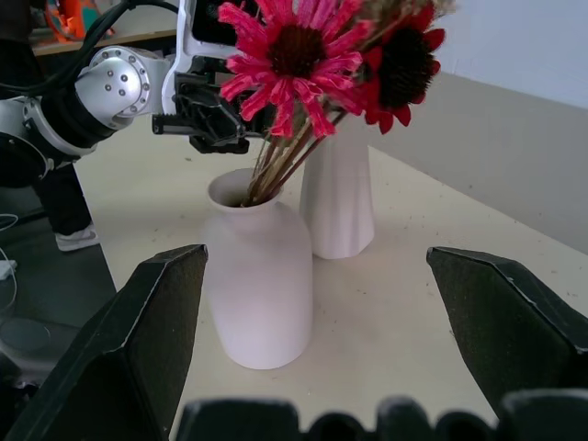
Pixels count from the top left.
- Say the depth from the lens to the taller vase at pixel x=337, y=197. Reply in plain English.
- Relative to the camera, the taller vase at pixel x=337, y=197 sits at a depth of 32.5 centimeters.
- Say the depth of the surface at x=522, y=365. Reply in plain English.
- Relative to the camera, the surface at x=522, y=365 sits at a depth of 6.7 centimeters.
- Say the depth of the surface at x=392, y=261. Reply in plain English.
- Relative to the camera, the surface at x=392, y=261 sits at a depth of 36.7 centimeters.
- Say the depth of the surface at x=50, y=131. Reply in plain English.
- Relative to the camera, the surface at x=50, y=131 sits at a depth of 30.8 centimeters.
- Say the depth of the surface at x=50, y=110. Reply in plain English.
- Relative to the camera, the surface at x=50, y=110 sits at a depth of 30.3 centimeters.
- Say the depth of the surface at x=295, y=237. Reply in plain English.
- Relative to the camera, the surface at x=295, y=237 sits at a depth of 23.2 centimeters.
